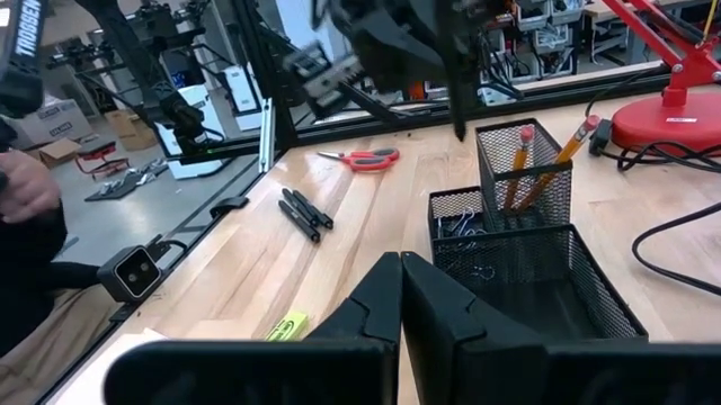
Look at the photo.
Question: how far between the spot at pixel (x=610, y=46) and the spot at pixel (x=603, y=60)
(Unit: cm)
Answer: 15.8 centimetres.

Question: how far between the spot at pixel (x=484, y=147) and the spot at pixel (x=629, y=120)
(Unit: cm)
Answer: 26.3 centimetres.

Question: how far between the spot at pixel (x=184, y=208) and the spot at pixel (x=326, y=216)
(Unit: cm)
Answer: 266.2 centimetres.

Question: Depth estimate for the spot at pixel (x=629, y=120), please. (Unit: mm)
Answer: 447 millimetres.

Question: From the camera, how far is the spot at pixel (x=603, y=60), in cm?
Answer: 336.0 centimetres.

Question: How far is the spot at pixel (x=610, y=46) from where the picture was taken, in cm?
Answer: 338.2 centimetres.

